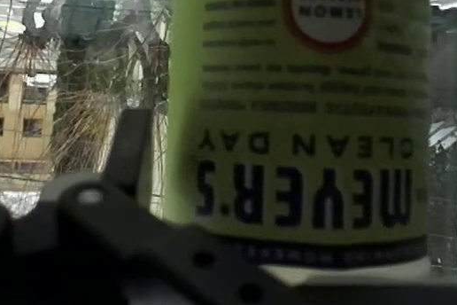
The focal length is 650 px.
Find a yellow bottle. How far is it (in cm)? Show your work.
Position in the image: (311, 7)
Endpoints: (173, 22), (429, 26)
Size in the image = √((429 - 173)² + (26 - 22)²) = 256 px
True size ≈ 6.2 cm
Distance from the camera = focal length · true size / size in the image = 650 · 6.2 / 256 = 15.7 cm
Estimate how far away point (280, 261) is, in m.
0.138
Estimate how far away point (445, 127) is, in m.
0.518
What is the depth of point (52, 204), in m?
0.116
